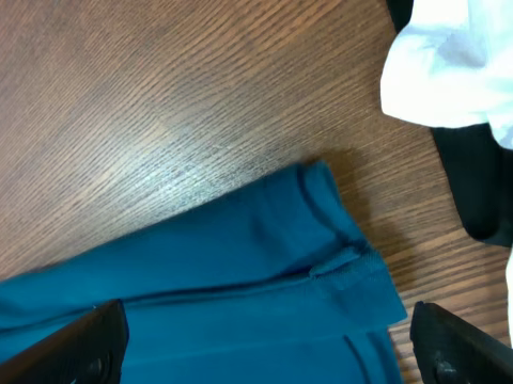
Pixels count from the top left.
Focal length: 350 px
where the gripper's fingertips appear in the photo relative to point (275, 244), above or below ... Below
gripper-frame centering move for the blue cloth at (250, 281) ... Left by 17 millimetres, down by 68 millimetres
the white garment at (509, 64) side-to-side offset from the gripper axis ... Right by 73 millimetres
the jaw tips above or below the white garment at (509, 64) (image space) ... Below
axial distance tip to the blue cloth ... 100 millimetres
